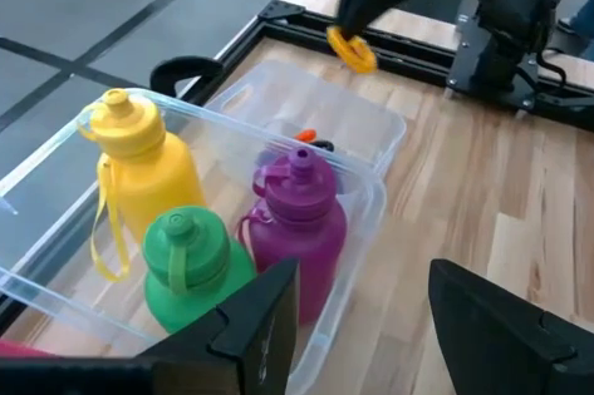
The side offset from the fingertips to the green bottle near x=199, y=262 works out to 8.0 cm left.
Only counting the approach direction, the green bottle near x=199, y=262 is forward of the fingertip plane by 9.9 cm.
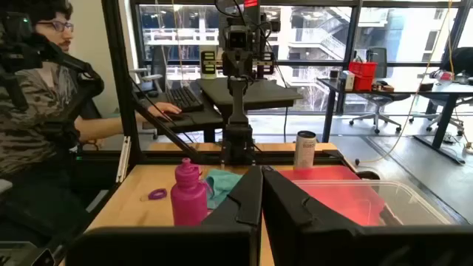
The side offset from the fingertips to the purple bottle near x=188, y=191 works out to 11.1 cm left.
Only counting the approach direction, the purple bottle near x=188, y=191 is forward of the fingertip plane by 28.9 cm.
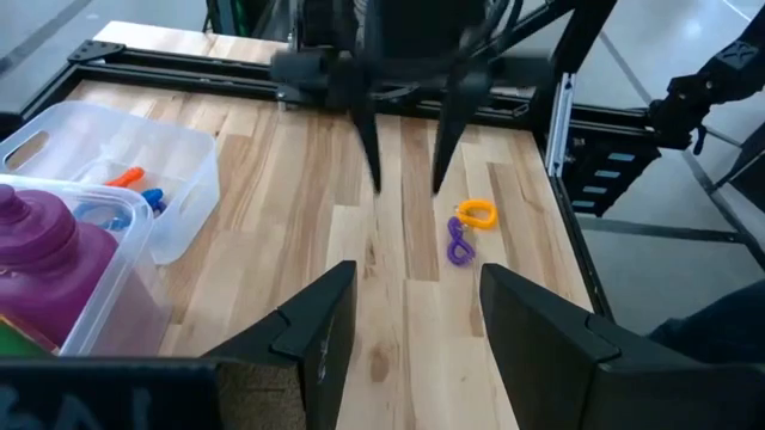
The side offset from the fingertips to the bottle near x=56, y=250 works out to 21.4 cm left.
Only counting the approach direction, the bottle near x=56, y=250 is forward of the fingertip plane by 11.9 cm.
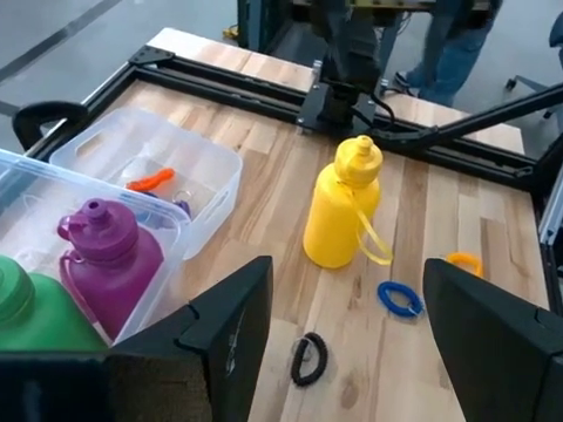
The side offset from the fingertips to the purple bottle near x=109, y=265 works out to 17.0 cm left.
Only counting the approach direction, the purple bottle near x=109, y=265 is forward of the fingertip plane by 16.6 cm.
